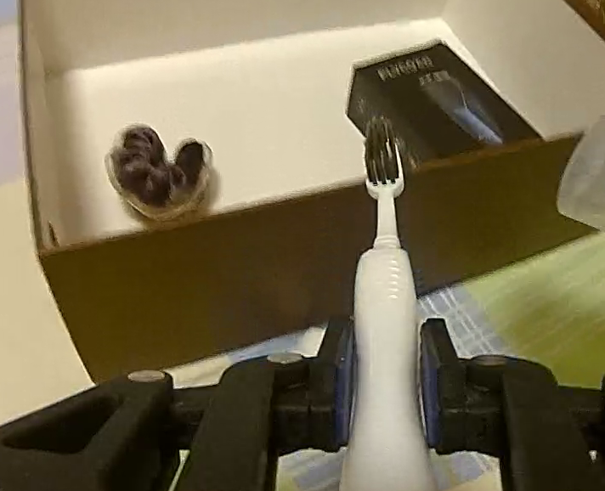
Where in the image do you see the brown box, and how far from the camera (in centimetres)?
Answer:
(x=312, y=264), 29 cm
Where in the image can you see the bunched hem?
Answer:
I can't answer that: there isn't a bunched hem in the photo.
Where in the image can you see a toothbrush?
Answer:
(x=384, y=281)
